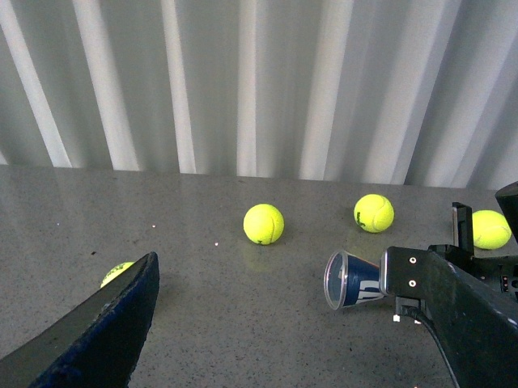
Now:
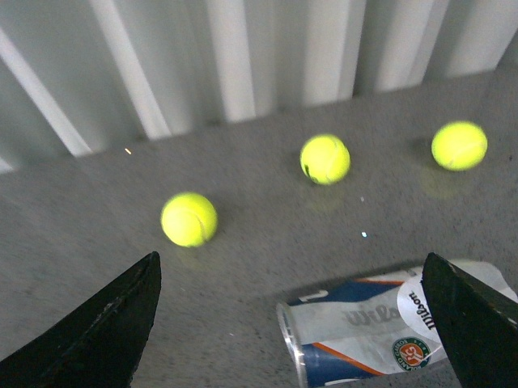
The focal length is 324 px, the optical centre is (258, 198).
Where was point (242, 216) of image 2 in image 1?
[300, 237]
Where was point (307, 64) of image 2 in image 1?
[372, 148]
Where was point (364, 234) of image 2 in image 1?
hidden
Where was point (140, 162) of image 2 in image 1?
[229, 187]
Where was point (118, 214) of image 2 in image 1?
[207, 213]
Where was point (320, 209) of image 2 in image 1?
[362, 248]
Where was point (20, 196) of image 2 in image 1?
[139, 187]
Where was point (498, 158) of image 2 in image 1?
out of view
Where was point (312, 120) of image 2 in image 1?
[367, 192]
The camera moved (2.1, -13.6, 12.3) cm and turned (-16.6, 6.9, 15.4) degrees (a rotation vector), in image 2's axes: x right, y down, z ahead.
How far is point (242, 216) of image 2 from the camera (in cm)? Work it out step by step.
Same point in image 1: (300, 237)
Lens distortion: small
With the camera's turn undone = (300, 237) rotated by (16.6, -6.9, -15.4) degrees = (257, 136)
Shift in y = 136 − 216 = -80 px
Pixels from centre = 136 − 198 = -62 px
Depth = (focal length × move down − pixels from centre × move ahead) / shift = (324 × (-13.6) − (-62) × 12.3) / (-80) = (-4406.4 − (-762.6)) / (-80) = -3643.8 / (-80) = 45.5 cm
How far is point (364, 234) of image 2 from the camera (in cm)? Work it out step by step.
Same point in image 1: hidden, so can't triangulate
Depth by eye ≈ 41.9 cm
